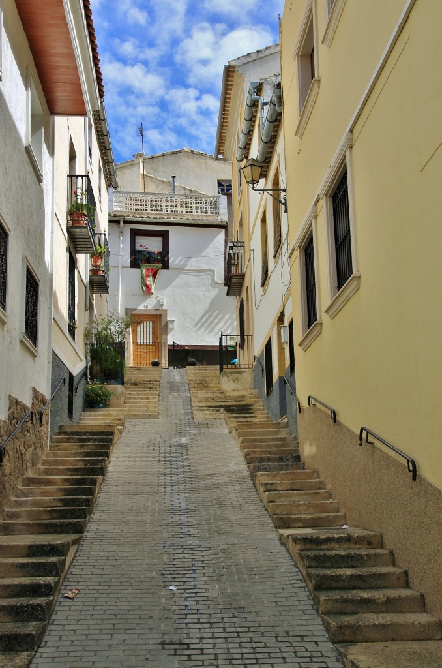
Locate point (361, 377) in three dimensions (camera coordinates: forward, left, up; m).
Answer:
(7.08, -1.48, -0.46)

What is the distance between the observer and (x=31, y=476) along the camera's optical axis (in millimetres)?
8805

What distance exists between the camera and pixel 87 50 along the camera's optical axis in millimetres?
10047

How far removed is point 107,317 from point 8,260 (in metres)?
14.4

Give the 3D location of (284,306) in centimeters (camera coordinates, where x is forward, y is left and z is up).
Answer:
(1297, -123, 53)

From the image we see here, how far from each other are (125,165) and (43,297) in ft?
75.3

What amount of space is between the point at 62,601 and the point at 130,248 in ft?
69.8

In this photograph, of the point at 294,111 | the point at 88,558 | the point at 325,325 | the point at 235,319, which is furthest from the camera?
the point at 235,319

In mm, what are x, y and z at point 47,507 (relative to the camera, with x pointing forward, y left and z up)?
(7898, 2035, -2035)

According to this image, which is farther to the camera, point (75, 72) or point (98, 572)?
point (75, 72)

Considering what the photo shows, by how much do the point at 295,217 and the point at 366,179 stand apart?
3806 mm

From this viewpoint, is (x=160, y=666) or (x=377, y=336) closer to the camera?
(x=160, y=666)

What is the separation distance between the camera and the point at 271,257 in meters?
14.8

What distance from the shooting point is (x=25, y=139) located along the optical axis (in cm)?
896

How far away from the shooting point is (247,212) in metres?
19.1

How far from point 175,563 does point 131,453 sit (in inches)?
184

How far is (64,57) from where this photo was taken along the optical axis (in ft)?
31.6

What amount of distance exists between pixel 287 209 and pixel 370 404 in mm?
5502

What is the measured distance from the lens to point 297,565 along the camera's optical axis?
21.6 ft

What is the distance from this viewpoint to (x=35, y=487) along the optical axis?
8.34 metres

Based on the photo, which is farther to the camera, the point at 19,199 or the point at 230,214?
the point at 230,214

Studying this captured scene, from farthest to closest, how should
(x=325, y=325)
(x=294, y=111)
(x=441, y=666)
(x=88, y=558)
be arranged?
(x=294, y=111)
(x=325, y=325)
(x=88, y=558)
(x=441, y=666)

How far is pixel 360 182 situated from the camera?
7.02 meters
